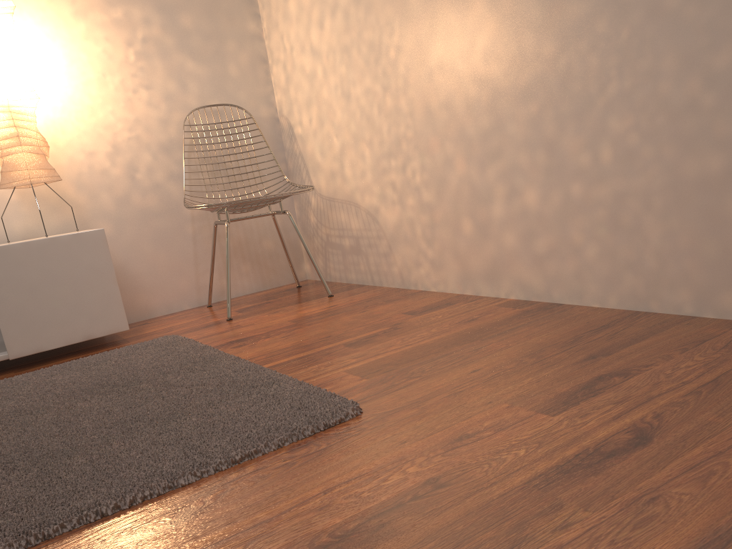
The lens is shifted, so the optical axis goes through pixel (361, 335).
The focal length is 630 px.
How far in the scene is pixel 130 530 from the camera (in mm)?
993

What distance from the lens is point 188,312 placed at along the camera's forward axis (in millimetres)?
2907

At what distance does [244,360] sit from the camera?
1836mm

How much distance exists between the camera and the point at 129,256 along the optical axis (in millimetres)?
2830

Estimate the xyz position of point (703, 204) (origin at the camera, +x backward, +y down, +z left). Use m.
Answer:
(-1.53, -0.32, -0.83)

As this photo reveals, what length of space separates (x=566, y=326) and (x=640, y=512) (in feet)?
3.12

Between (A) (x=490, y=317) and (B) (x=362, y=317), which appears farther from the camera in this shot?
(B) (x=362, y=317)

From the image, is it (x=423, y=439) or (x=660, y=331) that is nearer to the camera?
(x=423, y=439)

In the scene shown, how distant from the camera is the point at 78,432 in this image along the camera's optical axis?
4.68 ft

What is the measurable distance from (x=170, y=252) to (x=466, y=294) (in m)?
1.43

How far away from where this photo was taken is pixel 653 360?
1361 millimetres

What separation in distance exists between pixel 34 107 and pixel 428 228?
153 cm

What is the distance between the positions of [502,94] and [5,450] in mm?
1674

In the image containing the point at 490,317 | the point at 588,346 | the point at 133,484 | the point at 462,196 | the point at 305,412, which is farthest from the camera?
the point at 462,196

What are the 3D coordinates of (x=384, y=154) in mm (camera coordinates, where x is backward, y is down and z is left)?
(-2516, -722, -94)

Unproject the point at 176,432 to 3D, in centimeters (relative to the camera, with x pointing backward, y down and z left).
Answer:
(-133, 20, 39)

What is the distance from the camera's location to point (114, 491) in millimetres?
1095

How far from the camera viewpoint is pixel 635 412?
3.69 ft

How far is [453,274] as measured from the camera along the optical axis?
236 cm

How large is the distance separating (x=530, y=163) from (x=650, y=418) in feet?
3.53

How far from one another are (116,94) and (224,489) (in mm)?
2250

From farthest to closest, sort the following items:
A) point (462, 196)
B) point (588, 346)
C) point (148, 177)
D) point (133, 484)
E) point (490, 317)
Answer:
point (148, 177) > point (462, 196) > point (490, 317) > point (588, 346) > point (133, 484)

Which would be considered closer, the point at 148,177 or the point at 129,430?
the point at 129,430
